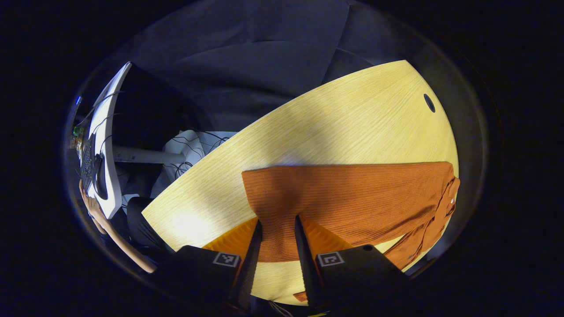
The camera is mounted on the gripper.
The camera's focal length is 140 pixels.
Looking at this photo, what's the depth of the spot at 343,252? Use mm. Approximately 62 mm.
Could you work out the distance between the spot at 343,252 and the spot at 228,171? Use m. 0.130 m
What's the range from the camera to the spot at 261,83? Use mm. Around 561 mm.
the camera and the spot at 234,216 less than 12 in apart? yes
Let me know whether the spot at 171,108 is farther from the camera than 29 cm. yes
